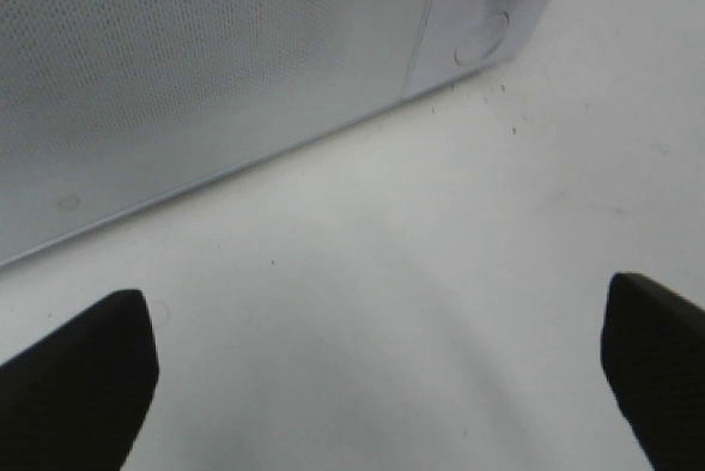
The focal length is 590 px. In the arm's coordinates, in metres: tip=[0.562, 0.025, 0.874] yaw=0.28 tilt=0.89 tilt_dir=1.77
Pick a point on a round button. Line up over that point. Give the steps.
Round button: at (485, 38)
Spot straight below the gripper: (335, 450)
Offset right in the image ≈ 0.071 m
Offset up in the image ≈ 0.206 m
Image right, in the arm's axes = (cos(yaw), sin(yaw)) = (cos(0.28), sin(0.28)) = (0.961, 0.276)
Image up, in the arm's axes = (-sin(yaw), cos(yaw)) = (-0.276, 0.961)
Move = offset right * image right + offset up * image up = 0.071 * (0.961, 0.276) + 0.206 * (-0.276, 0.961) = (0.011, 0.218) m
Goal = tip + move = (0.562, 0.025) + (0.011, 0.218) = (0.573, 0.243) m
Length of the move = sqrt(0.011^2 + 0.218^2) = 0.218 m
Already lined up (within 0.02 m)? 0.218 >= 0.02, so no
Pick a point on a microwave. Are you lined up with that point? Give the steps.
Microwave: at (165, 65)
Spot straight below the gripper: (335, 450)
Offset right in the image ≈ -0.071 m
Offset up in the image ≈ 0.114 m
Image right, in the arm's axes = (cos(yaw), sin(yaw)) = (cos(0.28), sin(0.28)) = (0.961, 0.276)
Image up, in the arm's axes = (-sin(yaw), cos(yaw)) = (-0.276, 0.961)
Move = offset right * image right + offset up * image up = -0.071 * (0.961, 0.276) + 0.114 * (-0.276, 0.961) = (-0.100, 0.090) m
Goal = tip + move = (0.562, 0.025) + (-0.100, 0.090) = (0.462, 0.115) m
Length of the move = sqrt((-0.100)^2 + 0.090^2) = 0.135 m
Lined up (within 0.02 m)? 0.135 >= 0.02, so no
